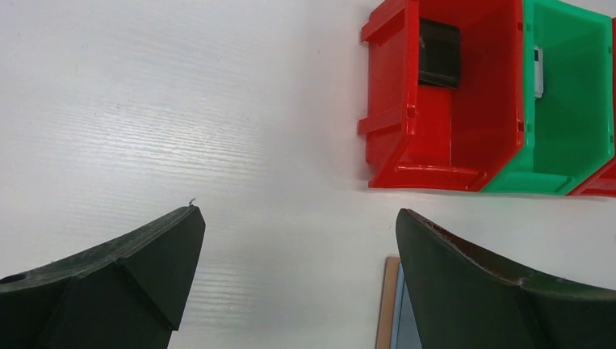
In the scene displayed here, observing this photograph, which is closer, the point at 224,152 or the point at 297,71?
the point at 224,152

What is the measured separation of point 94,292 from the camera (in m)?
0.076

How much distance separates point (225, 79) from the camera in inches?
11.32

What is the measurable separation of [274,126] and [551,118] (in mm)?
309

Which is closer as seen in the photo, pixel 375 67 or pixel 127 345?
pixel 127 345

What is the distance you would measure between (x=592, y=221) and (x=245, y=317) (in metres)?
0.444

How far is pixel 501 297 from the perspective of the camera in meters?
0.066

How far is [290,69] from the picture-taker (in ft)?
1.008

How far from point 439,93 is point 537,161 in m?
0.144

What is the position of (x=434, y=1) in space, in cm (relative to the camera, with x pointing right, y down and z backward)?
(11.6, -15.8, -31.7)

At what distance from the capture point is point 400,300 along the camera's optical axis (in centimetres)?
33.1

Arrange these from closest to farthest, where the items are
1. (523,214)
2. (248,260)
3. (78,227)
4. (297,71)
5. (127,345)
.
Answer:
(127,345)
(78,227)
(248,260)
(297,71)
(523,214)

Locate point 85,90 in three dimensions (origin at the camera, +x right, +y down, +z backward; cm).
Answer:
(-16.1, -6.1, -25.3)

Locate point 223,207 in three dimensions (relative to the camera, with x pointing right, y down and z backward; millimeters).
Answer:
(-68, 26, -283)

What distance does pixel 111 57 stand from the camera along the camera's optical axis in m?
0.259

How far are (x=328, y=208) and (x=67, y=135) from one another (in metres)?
0.209

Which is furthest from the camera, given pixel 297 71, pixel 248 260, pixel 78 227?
pixel 297 71

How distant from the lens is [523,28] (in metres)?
0.301

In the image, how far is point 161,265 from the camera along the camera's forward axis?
0.359 ft

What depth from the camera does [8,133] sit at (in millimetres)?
236

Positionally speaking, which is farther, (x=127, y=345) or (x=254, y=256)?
(x=254, y=256)

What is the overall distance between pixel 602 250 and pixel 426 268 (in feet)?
1.580

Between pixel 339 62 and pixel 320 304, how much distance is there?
0.722 ft
